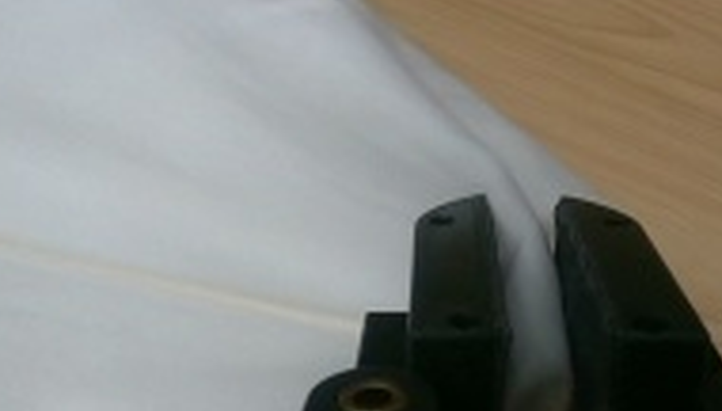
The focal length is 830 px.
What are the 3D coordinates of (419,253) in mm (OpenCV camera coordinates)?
(7, 5, 92)

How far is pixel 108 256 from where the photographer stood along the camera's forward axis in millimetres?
171

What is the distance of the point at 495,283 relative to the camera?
85 mm

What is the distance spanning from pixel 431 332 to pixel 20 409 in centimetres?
10.7

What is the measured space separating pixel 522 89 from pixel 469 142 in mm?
71

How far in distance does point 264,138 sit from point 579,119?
84mm

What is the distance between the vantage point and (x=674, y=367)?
0.243ft

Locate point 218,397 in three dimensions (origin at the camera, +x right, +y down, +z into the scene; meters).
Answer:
(-0.024, 0.033, 0.143)

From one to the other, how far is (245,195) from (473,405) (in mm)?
96

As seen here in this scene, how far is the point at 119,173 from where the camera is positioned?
0.581ft

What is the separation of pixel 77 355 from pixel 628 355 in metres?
0.117

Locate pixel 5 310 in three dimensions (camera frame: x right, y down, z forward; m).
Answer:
(-0.070, 0.021, 0.172)

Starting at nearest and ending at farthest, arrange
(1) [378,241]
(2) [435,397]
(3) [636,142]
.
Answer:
(2) [435,397]
(1) [378,241]
(3) [636,142]

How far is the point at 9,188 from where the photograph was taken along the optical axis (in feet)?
0.613

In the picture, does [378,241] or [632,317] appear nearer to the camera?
[632,317]

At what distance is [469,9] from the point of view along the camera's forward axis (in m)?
0.235

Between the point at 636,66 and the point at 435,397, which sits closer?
the point at 435,397

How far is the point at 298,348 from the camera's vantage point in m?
0.142

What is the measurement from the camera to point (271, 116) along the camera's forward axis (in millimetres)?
168

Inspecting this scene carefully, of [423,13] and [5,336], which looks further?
[423,13]

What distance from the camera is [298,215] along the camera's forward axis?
155 millimetres

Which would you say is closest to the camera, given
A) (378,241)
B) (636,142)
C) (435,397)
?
(435,397)

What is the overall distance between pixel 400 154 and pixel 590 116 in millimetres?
74
